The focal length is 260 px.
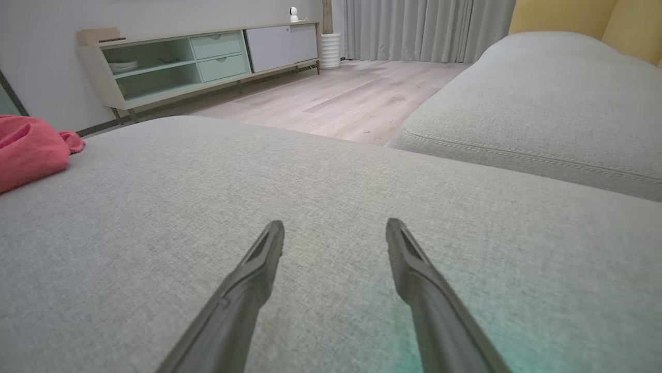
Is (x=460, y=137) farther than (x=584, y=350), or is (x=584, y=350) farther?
(x=460, y=137)

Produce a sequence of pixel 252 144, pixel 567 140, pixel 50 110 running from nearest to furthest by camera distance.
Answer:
1. pixel 252 144
2. pixel 567 140
3. pixel 50 110

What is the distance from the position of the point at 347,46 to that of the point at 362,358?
4172 millimetres

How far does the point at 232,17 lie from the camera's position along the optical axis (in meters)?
2.137

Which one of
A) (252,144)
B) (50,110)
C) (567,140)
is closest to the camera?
(252,144)

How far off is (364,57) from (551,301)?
404.1cm

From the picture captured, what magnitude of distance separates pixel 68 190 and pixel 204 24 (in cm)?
241.0

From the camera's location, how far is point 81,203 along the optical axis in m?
0.196

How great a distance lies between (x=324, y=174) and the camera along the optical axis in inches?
8.00

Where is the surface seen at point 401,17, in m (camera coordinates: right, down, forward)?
(0.849, -2.307, 3.048)

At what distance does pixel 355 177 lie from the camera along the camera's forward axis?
0.198 m

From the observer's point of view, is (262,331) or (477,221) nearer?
(262,331)

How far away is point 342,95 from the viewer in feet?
6.501

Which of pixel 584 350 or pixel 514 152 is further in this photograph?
pixel 514 152

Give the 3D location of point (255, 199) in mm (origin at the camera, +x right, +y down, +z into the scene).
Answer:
(-53, -5, 178)

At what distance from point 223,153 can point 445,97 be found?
0.417m

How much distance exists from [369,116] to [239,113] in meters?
0.900

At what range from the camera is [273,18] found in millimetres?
2432

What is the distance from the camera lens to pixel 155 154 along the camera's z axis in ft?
0.892

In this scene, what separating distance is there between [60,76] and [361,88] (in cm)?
201.9

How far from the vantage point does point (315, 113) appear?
164.1 centimetres

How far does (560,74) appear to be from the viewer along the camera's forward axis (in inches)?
19.58

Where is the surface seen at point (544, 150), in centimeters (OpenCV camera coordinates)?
(26.9, -7.2, 31.4)
